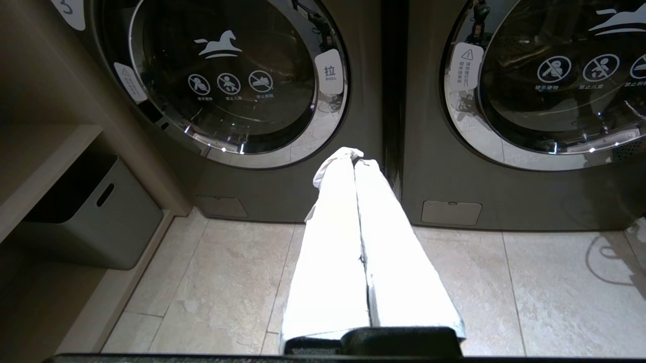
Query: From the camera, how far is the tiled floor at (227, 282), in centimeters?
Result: 107.6
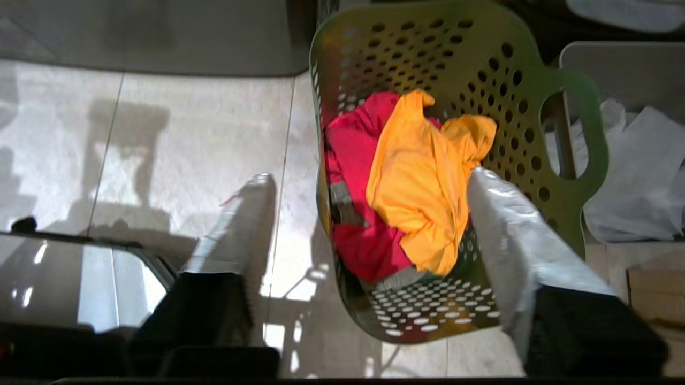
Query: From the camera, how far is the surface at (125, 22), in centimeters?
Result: 53.6
